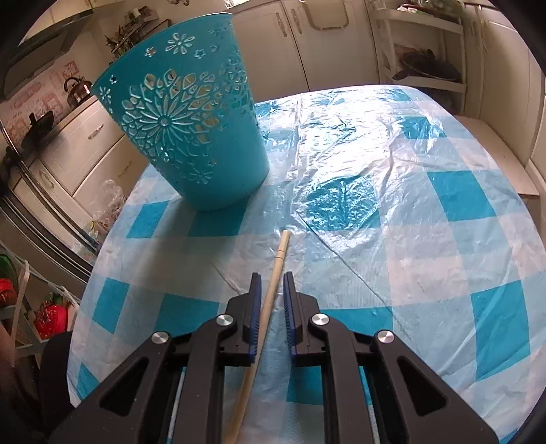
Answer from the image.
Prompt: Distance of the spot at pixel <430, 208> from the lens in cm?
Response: 13.2 cm

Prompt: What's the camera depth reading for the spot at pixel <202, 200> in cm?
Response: 18.8 cm

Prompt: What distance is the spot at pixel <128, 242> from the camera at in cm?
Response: 21.4 cm

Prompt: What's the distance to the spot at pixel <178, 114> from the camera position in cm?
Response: 11.7 cm

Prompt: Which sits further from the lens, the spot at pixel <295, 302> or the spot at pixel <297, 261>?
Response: The spot at pixel <297, 261>

